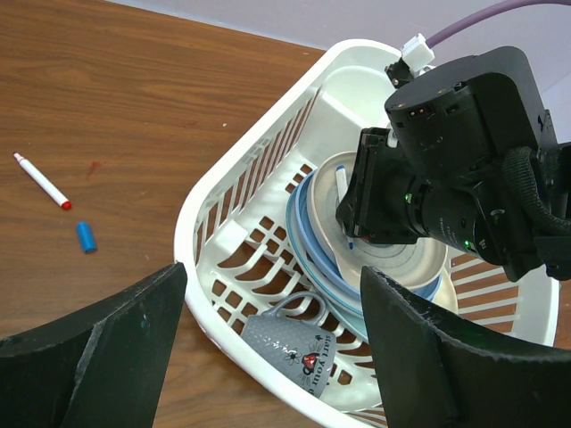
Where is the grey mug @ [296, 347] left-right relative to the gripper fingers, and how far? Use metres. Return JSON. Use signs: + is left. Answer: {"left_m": -0.013}
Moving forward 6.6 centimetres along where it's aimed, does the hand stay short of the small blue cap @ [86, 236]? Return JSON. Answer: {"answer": true}
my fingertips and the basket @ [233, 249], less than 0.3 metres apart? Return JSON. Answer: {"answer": true}
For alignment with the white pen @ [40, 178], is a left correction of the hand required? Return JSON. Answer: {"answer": true}
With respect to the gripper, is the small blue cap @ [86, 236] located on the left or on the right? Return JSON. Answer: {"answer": "left"}
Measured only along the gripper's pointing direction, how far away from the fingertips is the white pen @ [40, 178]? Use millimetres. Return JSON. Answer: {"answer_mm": 194}
